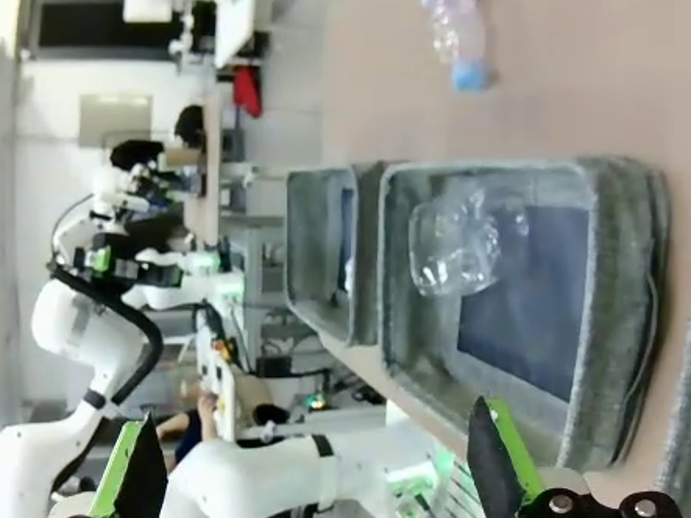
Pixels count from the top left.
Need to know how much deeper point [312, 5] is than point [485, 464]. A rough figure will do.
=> About 358 cm
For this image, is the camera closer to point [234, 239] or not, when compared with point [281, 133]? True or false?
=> True
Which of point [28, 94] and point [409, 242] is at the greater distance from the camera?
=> Point [28, 94]
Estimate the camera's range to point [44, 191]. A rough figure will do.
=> About 527 cm
